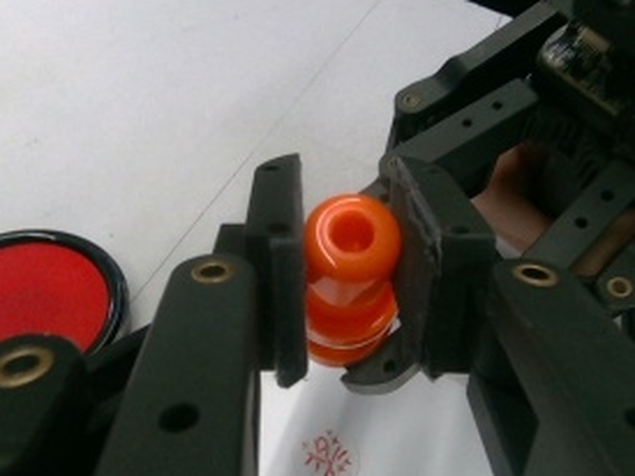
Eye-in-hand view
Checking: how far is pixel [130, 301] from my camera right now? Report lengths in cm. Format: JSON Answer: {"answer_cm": 19.2}
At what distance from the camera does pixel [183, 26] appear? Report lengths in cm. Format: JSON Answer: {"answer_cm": 31.3}
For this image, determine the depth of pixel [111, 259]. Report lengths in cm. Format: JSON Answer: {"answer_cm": 18.7}
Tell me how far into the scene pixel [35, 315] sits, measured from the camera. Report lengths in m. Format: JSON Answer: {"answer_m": 0.168}
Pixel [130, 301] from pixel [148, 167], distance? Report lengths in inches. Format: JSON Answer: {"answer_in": 2.9}
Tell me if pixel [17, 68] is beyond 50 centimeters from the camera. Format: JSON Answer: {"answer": false}
